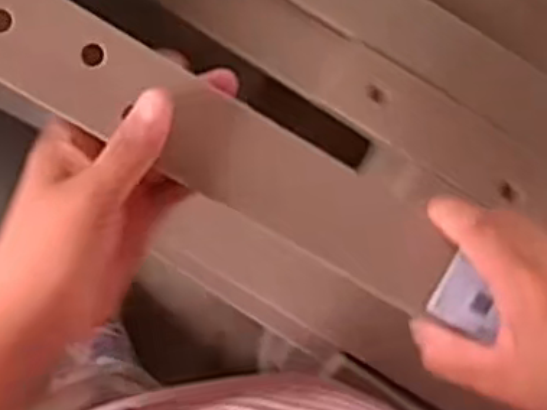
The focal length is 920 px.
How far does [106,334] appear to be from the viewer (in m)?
1.326

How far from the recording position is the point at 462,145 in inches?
26.26

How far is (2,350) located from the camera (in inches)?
16.48

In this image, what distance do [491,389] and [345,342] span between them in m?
0.166

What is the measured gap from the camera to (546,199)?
2.193ft

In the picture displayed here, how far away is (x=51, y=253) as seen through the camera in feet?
1.370

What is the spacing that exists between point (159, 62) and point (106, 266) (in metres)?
0.103

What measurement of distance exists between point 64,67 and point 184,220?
0.222 meters

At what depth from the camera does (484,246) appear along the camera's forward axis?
476 millimetres

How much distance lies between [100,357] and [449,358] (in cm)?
88.9

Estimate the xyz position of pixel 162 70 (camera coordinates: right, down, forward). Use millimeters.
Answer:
(-54, -66, 445)

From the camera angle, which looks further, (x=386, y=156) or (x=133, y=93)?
(x=386, y=156)

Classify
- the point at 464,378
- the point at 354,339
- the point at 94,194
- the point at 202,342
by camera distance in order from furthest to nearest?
the point at 202,342 > the point at 354,339 > the point at 464,378 > the point at 94,194

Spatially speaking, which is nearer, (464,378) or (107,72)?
(107,72)

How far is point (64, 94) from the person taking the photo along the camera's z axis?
0.440 metres

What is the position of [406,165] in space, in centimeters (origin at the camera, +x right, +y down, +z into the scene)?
(9.5, -2.9, 67.8)

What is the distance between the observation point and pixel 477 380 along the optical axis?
49.0cm

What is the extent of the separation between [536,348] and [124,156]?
0.221 m

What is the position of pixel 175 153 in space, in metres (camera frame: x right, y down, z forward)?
(-0.049, -0.025, 0.453)

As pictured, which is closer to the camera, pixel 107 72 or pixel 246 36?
pixel 107 72

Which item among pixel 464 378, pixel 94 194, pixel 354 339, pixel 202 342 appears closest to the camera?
pixel 94 194

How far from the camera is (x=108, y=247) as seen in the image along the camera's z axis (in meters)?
0.438

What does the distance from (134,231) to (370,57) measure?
0.261 m
